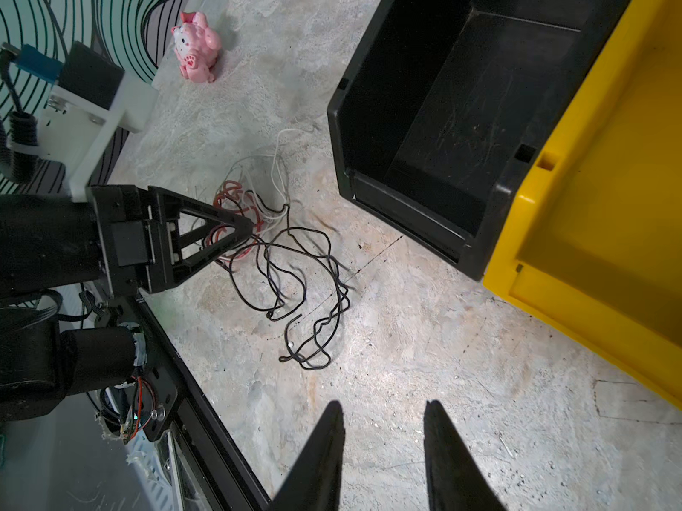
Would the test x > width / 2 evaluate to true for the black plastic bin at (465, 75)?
yes
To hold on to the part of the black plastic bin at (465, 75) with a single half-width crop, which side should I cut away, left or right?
left
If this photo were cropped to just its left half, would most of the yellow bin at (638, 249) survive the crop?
no
